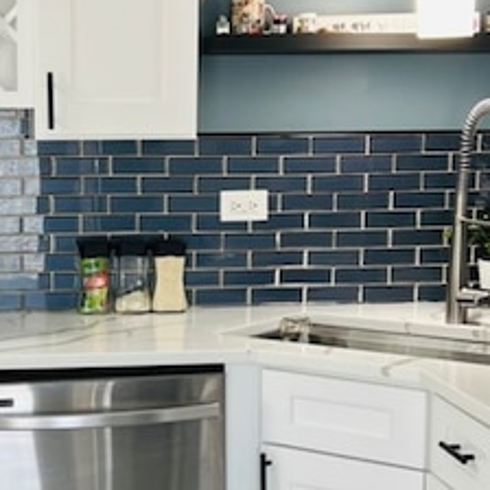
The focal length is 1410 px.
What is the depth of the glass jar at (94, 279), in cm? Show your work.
Opposite edges: (94, 235), (96, 314)
Physical size ≈ 19.8 cm
Size in pixels = √((96 − 94)² + (314 − 235)²) = 79 px
Distance = focal length × physical size / size in pixels = 1410 × 19.8 / 79 = 353.4 cm
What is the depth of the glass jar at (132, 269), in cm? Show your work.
Opposite edges: (132, 235), (133, 314)
Physical size ≈ 20.0 cm
Size in pixels = √((133 − 132)² + (314 − 235)²) = 79 px
Distance = focal length × physical size / size in pixels = 1410 × 20.0 / 79 = 357.0 cm
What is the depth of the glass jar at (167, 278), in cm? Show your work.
Opposite edges: (170, 235), (169, 313)
Physical size ≈ 19.6 cm
Size in pixels = √((170 − 169)² + (313 − 235)²) = 78 px
Distance = focal length × physical size / size in pixels = 1410 × 19.6 / 78 = 354.3 cm
